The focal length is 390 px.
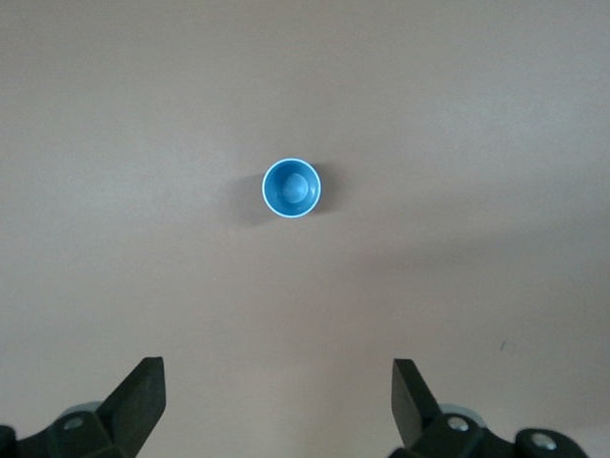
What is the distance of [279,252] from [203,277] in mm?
131

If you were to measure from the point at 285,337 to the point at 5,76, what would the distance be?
60.0cm

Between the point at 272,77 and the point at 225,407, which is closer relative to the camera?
the point at 272,77

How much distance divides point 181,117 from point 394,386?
21.99 inches

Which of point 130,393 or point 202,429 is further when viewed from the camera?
point 202,429

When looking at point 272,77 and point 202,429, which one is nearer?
point 272,77

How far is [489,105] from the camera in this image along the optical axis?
2.000 ft

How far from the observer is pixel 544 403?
2.176ft

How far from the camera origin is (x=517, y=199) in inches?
24.60

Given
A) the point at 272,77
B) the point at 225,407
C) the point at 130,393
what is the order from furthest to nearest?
the point at 225,407, the point at 272,77, the point at 130,393

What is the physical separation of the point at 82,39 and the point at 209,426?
65.9cm

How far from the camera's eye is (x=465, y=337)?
0.648m

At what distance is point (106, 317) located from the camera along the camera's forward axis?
635 mm

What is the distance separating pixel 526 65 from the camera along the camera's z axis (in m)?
0.604

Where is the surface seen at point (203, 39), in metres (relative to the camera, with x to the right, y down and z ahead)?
(-0.156, -0.290, 0.593)

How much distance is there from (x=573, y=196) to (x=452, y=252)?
0.705ft

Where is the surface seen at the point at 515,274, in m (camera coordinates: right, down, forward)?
(0.349, 0.076, 0.638)

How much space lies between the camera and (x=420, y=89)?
606 mm

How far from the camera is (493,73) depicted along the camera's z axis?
0.605m

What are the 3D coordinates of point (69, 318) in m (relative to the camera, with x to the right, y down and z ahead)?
(-0.393, 0.150, 0.634)

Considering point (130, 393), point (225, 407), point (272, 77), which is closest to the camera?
point (130, 393)

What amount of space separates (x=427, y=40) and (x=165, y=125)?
1.403 feet

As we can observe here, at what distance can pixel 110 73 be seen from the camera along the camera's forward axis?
0.596m
